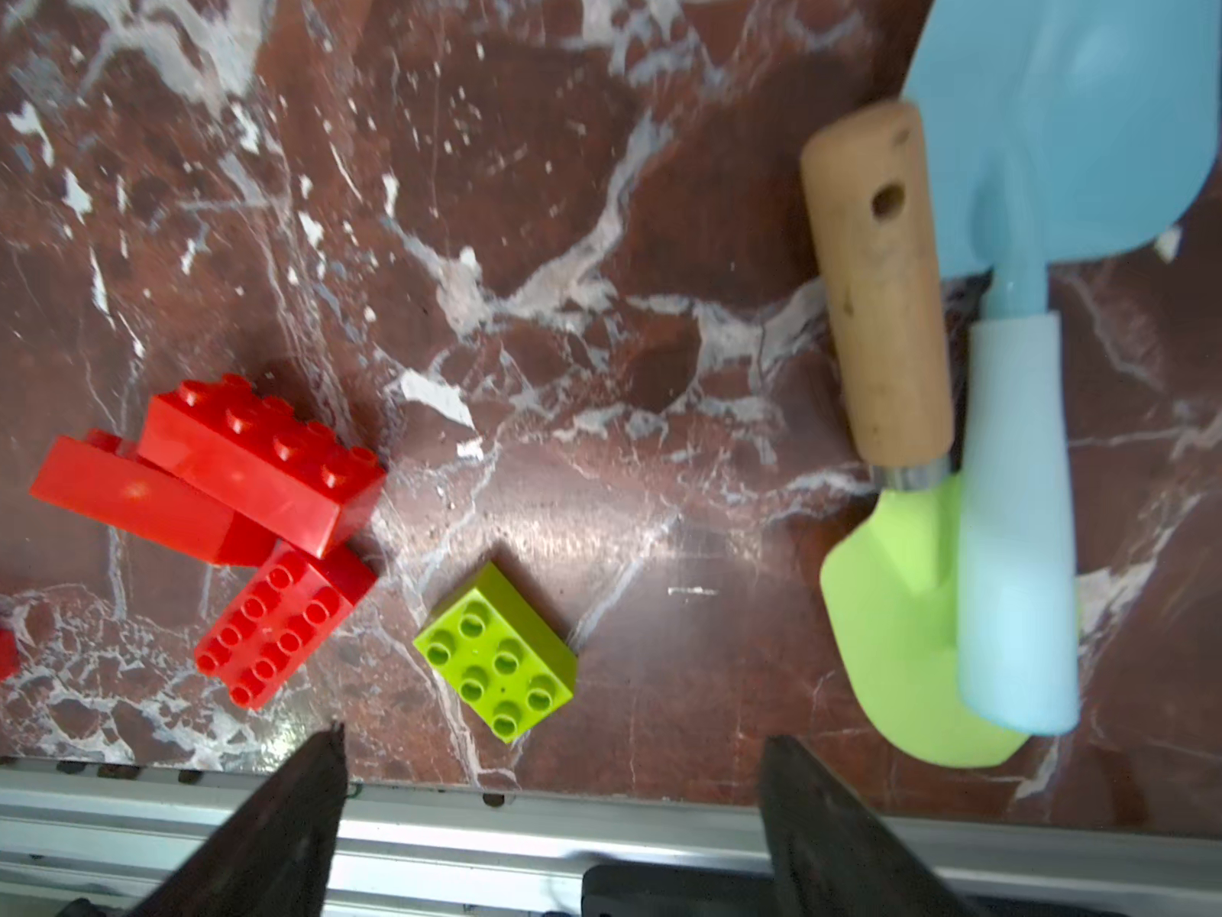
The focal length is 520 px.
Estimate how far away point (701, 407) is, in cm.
15.9
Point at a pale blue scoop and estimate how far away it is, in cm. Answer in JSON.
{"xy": [1068, 159], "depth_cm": 12.4}
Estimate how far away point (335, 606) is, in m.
0.17
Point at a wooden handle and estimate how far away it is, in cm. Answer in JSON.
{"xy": [885, 318], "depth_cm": 11.9}
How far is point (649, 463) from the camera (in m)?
0.17
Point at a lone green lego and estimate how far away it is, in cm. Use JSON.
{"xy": [497, 650], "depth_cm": 16.8}
